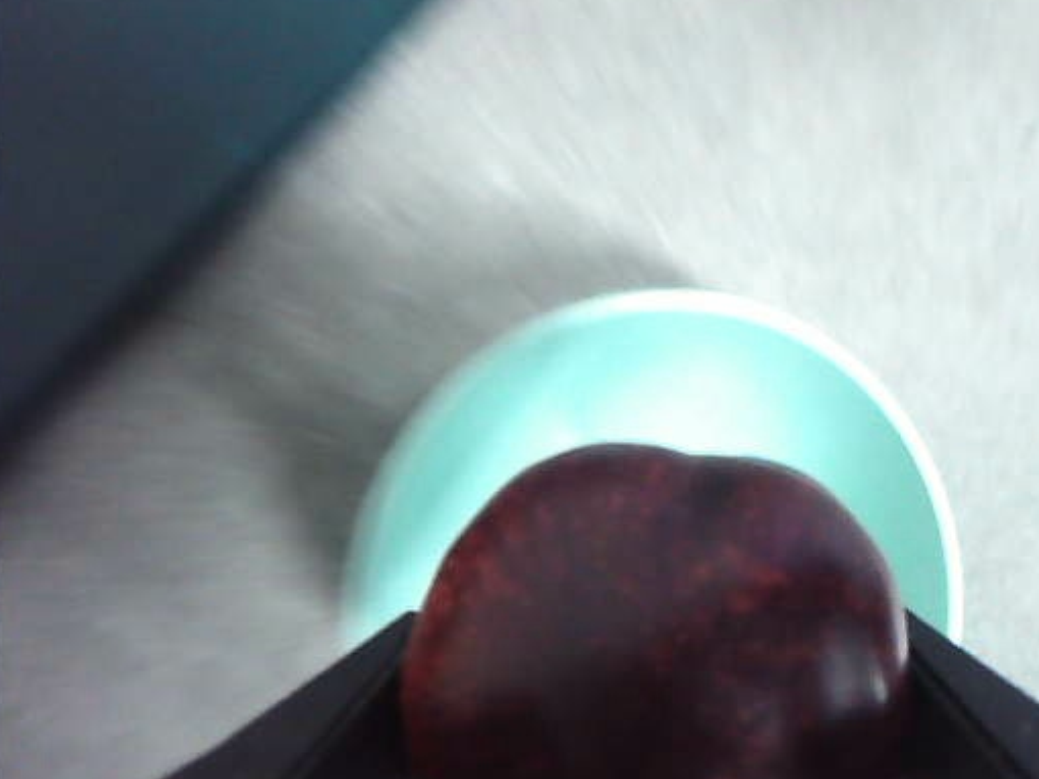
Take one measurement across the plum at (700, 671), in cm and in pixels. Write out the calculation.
True size ≈ 5.4 cm
Edge pixels: (402, 671), (905, 671)
Apparent size = 905 − 402 = 503 px
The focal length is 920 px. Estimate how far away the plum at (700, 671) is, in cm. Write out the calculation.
Distance from the camera = focal length × true size / apparent size = 920 × 5.4 / 503 = 9.9 cm
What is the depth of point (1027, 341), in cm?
26.6
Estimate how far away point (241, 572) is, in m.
0.212
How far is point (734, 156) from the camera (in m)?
0.250
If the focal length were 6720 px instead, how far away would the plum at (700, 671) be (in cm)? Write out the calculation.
Distance from the camera = focal length × true size / apparent size = 6720 × 5.4 / 503 = 72.1 cm
